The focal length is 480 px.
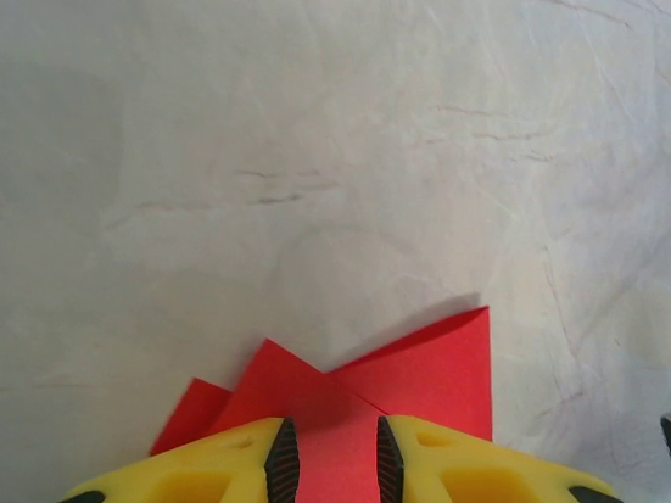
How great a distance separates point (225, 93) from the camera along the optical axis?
0.075 m

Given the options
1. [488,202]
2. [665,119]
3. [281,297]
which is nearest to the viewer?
[281,297]

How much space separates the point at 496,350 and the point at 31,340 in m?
0.105

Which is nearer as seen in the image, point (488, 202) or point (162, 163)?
point (162, 163)

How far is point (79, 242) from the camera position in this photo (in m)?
0.068

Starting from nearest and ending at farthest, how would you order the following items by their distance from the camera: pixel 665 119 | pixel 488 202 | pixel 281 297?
1. pixel 281 297
2. pixel 488 202
3. pixel 665 119

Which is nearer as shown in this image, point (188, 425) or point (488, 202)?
point (188, 425)

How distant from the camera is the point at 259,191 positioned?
81 millimetres

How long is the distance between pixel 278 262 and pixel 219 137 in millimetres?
24

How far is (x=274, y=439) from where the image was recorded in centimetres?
7.8

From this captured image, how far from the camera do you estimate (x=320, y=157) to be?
0.087 meters

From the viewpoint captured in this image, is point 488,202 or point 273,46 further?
point 488,202

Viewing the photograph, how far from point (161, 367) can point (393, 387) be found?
5.2 centimetres

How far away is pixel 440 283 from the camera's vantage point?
110mm

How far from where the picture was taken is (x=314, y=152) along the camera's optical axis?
86 millimetres

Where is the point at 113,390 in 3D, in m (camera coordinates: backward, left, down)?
(-0.074, 0.035, 0.022)

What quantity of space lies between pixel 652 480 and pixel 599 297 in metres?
0.111

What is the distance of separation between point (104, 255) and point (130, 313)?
1.0 cm

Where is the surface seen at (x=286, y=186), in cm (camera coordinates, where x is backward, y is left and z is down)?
(-8.4, 0.9, -1.1)

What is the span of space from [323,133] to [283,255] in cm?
2.3

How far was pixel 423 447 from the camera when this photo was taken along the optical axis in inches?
2.90

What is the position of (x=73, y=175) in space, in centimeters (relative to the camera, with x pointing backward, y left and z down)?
(-6.6, 3.7, -1.1)

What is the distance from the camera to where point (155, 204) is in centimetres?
7.3
